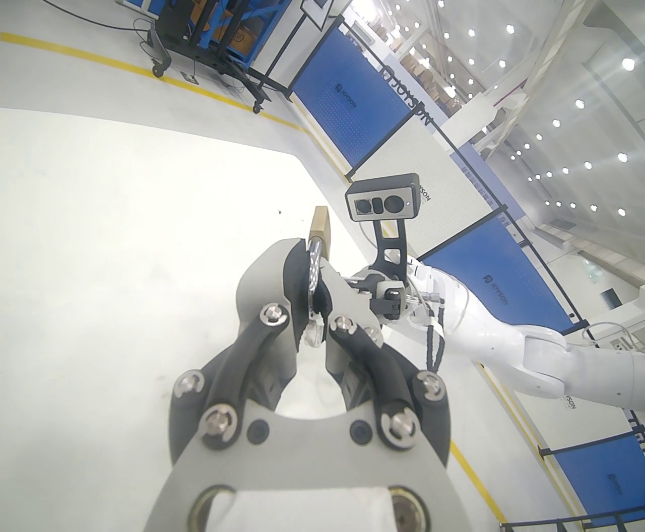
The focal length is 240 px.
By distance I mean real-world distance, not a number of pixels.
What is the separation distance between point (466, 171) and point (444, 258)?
38.88 inches

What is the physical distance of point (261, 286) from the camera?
100 mm

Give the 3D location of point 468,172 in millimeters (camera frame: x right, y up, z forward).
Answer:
(1658, 992, 2522)

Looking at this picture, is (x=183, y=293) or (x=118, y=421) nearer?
(x=118, y=421)

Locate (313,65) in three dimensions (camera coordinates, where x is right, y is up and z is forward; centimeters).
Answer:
(-0.4, 262.1, 305.9)

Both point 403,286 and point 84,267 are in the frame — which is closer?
point 403,286

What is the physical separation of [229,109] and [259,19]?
3.837 feet

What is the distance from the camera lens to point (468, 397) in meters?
2.21

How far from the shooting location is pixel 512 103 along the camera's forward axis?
152.24 inches

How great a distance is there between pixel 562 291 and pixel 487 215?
1100mm

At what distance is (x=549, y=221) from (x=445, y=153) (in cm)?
424.6

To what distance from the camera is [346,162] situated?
125.52 inches

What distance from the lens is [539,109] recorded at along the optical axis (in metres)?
4.08

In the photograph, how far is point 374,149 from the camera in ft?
9.64

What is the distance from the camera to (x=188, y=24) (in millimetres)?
1741

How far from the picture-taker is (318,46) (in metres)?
2.94

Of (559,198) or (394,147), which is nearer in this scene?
(394,147)

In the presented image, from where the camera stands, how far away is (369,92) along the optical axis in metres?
2.80

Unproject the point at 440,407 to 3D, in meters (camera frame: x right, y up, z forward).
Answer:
(0.036, -0.041, 0.067)

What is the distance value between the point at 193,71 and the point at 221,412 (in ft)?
9.13

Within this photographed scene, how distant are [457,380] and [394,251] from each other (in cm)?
260.9

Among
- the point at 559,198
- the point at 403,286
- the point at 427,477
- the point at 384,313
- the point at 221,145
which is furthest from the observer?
the point at 559,198

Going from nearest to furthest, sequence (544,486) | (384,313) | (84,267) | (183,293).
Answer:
(384,313), (84,267), (183,293), (544,486)
